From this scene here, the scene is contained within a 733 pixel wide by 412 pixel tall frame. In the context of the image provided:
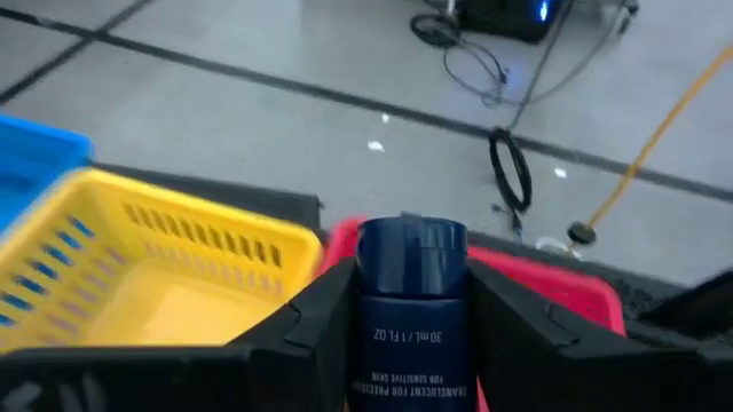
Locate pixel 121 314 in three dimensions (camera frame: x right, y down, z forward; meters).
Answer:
(-0.109, 0.047, 0.167)

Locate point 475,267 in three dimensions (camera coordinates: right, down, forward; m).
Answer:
(0.029, 0.015, 0.098)

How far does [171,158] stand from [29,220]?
4.086ft

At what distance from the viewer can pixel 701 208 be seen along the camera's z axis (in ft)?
4.388

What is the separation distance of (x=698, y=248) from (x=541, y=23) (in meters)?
1.187

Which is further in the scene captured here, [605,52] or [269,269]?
[605,52]

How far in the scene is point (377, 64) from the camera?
1652 mm

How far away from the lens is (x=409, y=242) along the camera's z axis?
8.8cm

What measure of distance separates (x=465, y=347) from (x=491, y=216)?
48.44 inches

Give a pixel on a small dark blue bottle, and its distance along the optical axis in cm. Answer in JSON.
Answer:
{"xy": [409, 309], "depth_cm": 8.4}

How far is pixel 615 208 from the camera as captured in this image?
51.35 inches

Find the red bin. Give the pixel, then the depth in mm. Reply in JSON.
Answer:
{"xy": [573, 291], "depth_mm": 147}

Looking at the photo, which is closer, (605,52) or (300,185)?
(300,185)

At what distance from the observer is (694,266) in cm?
120.1

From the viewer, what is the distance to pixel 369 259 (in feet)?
0.297

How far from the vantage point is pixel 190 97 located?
1.423 meters

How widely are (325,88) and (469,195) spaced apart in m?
0.720

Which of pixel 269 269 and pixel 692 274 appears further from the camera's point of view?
pixel 692 274

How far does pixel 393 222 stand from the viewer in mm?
90
